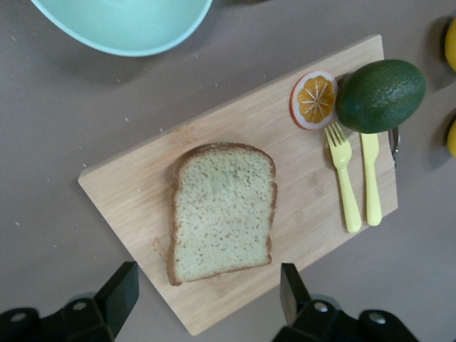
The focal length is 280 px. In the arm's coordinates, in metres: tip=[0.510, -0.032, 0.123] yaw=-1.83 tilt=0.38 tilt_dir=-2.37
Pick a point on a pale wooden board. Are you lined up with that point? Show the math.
Pale wooden board: pixel (127, 187)
Spot straight below the gripper: (180, 206)
Offset right in the image ≈ -0.045 m
Offset up in the image ≈ 0.020 m
Image right, in the arm's axes = (cos(yaw), sin(yaw)) = (cos(-1.83), sin(-1.83)) = (-0.256, -0.967)
Image up, in the arm's axes = (-sin(yaw), cos(yaw)) = (0.967, -0.256)
Move = offset right · image right + offset up · image up = -0.045 · (-0.256, -0.967) + 0.020 · (0.967, -0.256) = (0.031, 0.038) m
New position = tip + move = (0.510, -0.032) + (0.031, 0.038) = (0.541, 0.006) m
Distance to move = √(0.031² + 0.038²) = 0.049 m
Lined up (within 0.02 m)? 0.049 ≥ 0.02, so no
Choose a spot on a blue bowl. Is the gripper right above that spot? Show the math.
Blue bowl: pixel (121, 28)
Spot straight below the gripper: (180, 206)
Offset right in the image ≈ -0.034 m
Offset up in the image ≈ 0.146 m
Image right, in the arm's axes = (cos(yaw), sin(yaw)) = (cos(-1.83), sin(-1.83)) = (-0.256, -0.967)
Image up, in the arm's axes = (-sin(yaw), cos(yaw)) = (0.967, -0.256)
Move = offset right · image right + offset up · image up = -0.034 · (-0.256, -0.967) + 0.146 · (0.967, -0.256) = (0.150, -0.004) m
New position = tip + move = (0.510, -0.032) + (0.150, -0.004) = (0.660, -0.036) m
Distance to move = √(0.150² + (-0.004)²) = 0.150 m
Lined up (within 0.02 m)? 0.150 ≥ 0.02, so no
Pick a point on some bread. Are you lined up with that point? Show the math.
Bread: pixel (224, 196)
Spot straight below the gripper: (180, 206)
Offset right in the image ≈ 0.043 m
Offset up in the image ≈ 0.002 m
Image right, in the arm's axes = (cos(yaw), sin(yaw)) = (cos(-1.83), sin(-1.83)) = (-0.256, -0.967)
Image up, in the arm's axes = (-sin(yaw), cos(yaw)) = (0.967, -0.256)
Move = offset right · image right + offset up · image up = 0.043 · (-0.256, -0.967) + 0.002 · (0.967, -0.256) = (-0.009, -0.042) m
New position = tip + move = (0.510, -0.032) + (-0.009, -0.042) = (0.501, -0.074) m
Distance to move = √((-0.009)² + (-0.042)²) = 0.043 m
Lined up (within 0.02 m)? 0.043 ≥ 0.02, so no
